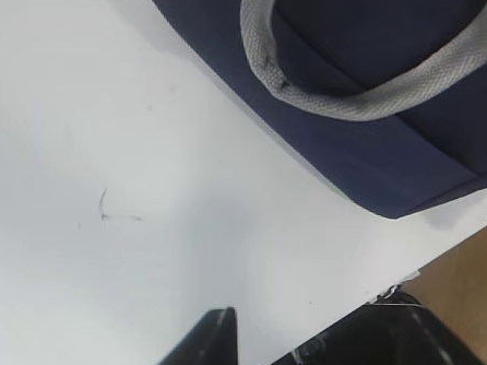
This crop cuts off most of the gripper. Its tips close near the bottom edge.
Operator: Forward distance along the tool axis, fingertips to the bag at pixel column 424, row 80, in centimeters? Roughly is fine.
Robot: 14 centimeters
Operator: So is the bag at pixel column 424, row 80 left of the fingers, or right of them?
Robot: Right
